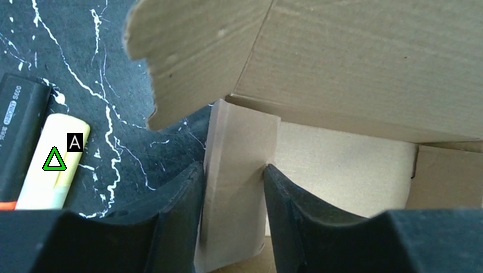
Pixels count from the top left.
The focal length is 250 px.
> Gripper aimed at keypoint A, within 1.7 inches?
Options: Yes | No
No
